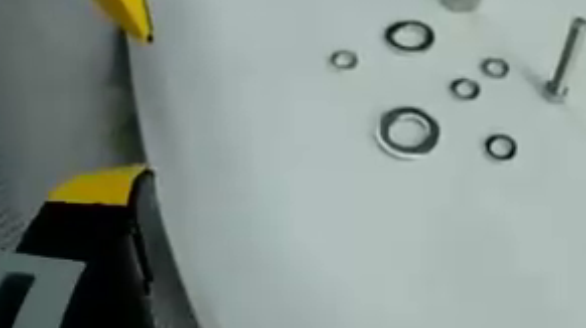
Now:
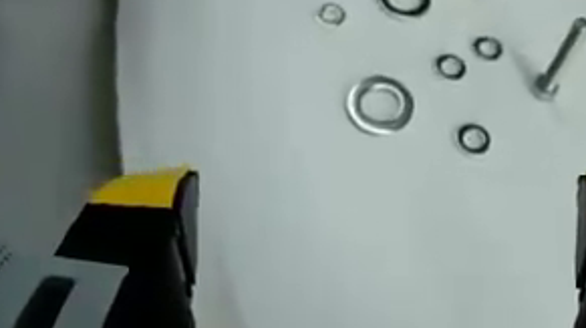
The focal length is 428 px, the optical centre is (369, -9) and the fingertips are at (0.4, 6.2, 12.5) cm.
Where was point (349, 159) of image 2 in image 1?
[387, 185]
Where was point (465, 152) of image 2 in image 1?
[494, 160]
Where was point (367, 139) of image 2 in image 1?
[401, 165]
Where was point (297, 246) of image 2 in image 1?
[353, 272]
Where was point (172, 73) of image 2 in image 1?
[201, 128]
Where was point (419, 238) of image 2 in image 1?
[468, 244]
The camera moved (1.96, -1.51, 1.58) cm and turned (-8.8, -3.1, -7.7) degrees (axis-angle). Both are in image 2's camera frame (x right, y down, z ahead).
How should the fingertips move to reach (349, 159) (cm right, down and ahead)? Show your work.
In image 1: (387, 185)
Lens distortion: too large to triangulate
Depth: about 19.9 cm
Right of the camera: about -1.0 cm
Down from the camera: about 8.3 cm
From the fingertips = (right, down, depth) - fingertips = (-1.0, 8.3, 19.9) - (0.4, 6.2, 12.5) = (-1.4, 2.1, 7.4) cm
Between the fingers? no
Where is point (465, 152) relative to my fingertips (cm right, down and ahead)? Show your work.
In image 1: (494, 160)
Lens distortion: too large to triangulate
Depth: about 20.4 cm
Right of the camera: about 4.9 cm
Down from the camera: about 8.2 cm
From the fingertips = (right, down, depth) - fingertips = (4.9, 8.2, 20.4) - (0.4, 6.2, 12.5) = (4.5, 2.0, 7.9) cm
Between the fingers? no
